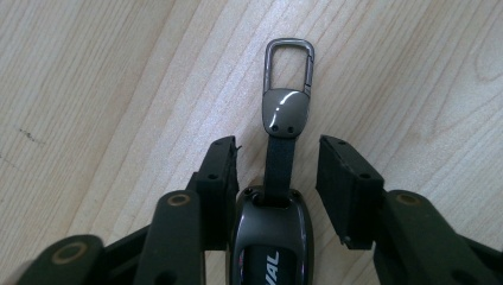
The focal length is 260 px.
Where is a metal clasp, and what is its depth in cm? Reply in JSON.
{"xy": [285, 102], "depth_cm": 10.9}
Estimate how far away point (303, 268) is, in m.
0.093
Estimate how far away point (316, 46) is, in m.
0.113
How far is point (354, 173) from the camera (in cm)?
7.2
